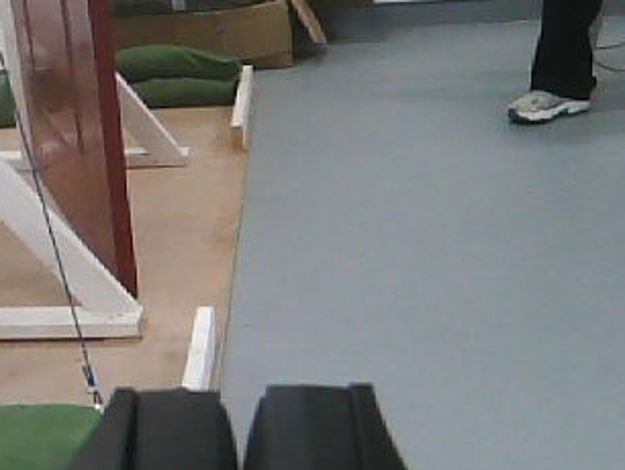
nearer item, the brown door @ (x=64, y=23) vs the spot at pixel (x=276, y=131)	brown door @ (x=64, y=23)
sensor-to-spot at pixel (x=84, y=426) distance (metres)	1.4
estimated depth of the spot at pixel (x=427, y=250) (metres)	2.3
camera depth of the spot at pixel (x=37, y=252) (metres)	1.9
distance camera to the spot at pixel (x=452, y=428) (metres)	1.7
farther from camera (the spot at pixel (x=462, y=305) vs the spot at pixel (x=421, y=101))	spot at pixel (x=421, y=101)
